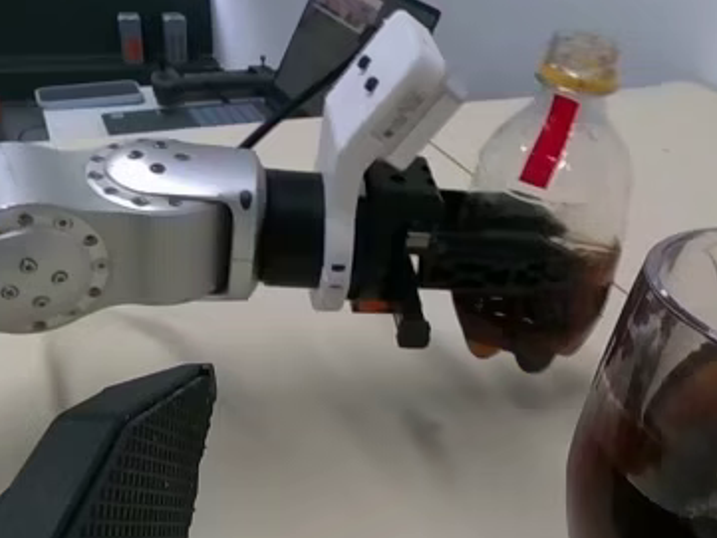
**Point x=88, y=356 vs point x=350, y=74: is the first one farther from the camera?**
Yes

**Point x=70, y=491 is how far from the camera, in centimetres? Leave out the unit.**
6.7

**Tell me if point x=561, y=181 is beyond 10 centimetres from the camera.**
Yes

